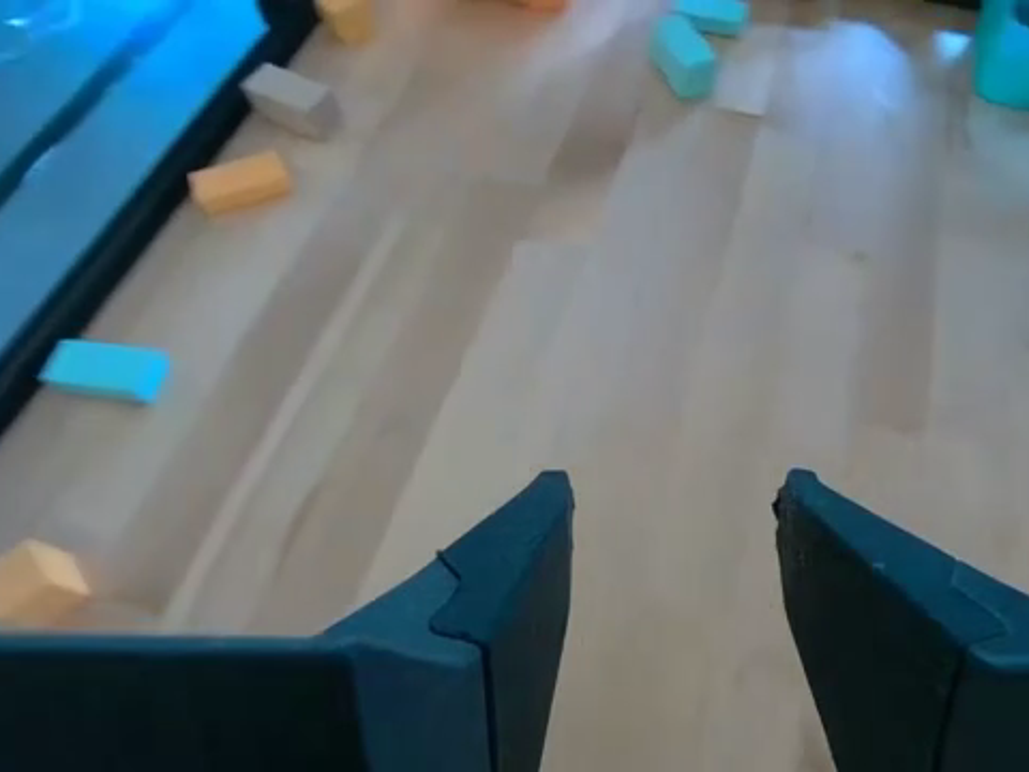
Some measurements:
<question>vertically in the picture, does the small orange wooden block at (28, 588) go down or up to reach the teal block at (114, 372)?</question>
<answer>Up</answer>
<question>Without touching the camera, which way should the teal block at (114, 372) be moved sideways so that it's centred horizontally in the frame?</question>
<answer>Right</answer>
